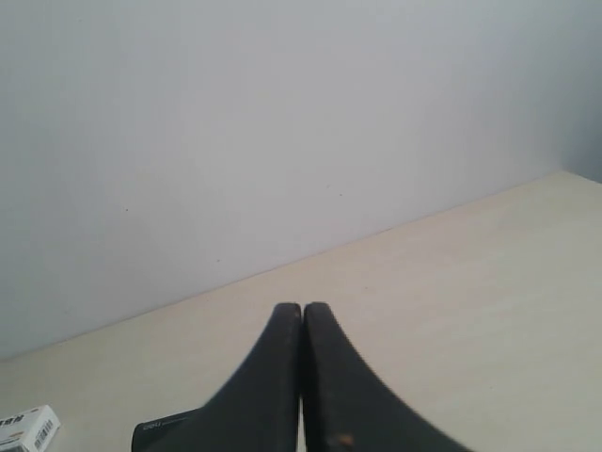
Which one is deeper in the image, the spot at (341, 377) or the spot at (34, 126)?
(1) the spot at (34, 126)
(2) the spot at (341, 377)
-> 1
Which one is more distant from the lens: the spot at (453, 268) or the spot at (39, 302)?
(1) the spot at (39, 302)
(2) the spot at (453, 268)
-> 1
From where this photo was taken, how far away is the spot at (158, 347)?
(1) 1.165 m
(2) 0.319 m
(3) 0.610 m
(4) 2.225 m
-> 3
